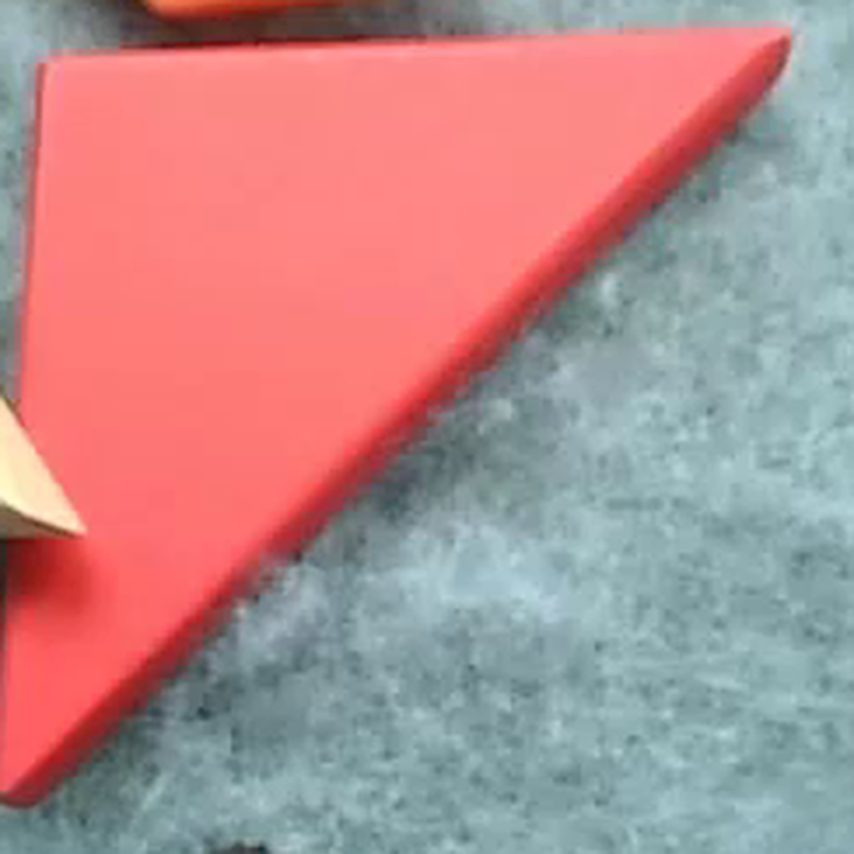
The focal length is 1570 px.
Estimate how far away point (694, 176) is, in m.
0.14
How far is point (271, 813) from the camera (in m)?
0.14
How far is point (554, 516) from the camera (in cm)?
13.9
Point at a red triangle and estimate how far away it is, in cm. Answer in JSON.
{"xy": [285, 236], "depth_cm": 13.6}
